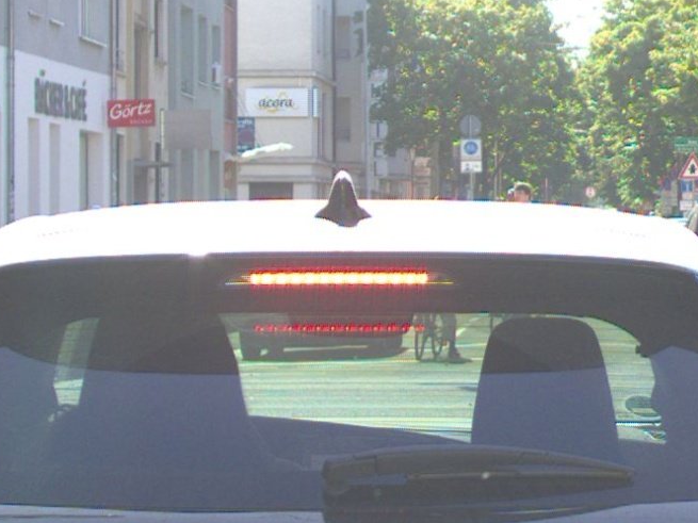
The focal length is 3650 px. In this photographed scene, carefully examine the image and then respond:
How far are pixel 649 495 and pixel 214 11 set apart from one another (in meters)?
72.9

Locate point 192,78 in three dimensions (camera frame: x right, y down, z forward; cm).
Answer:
(-308, -358, 7228)

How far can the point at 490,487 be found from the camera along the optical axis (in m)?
4.75

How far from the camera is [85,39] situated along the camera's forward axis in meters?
57.0

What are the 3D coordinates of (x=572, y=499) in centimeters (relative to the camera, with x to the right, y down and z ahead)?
(29, 31, 481)

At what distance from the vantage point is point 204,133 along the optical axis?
71.5 m

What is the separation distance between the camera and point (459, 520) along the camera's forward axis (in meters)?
4.78

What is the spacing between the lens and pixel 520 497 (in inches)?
186

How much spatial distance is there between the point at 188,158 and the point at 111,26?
8.43 metres

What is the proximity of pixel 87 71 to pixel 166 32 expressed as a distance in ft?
34.3

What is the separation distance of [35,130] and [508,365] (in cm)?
4734

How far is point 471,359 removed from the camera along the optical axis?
194 inches

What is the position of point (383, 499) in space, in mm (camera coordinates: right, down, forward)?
(44, 305, 4717)

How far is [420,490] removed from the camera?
4681 mm

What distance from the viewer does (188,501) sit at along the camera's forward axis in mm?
4738

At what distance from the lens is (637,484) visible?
492cm
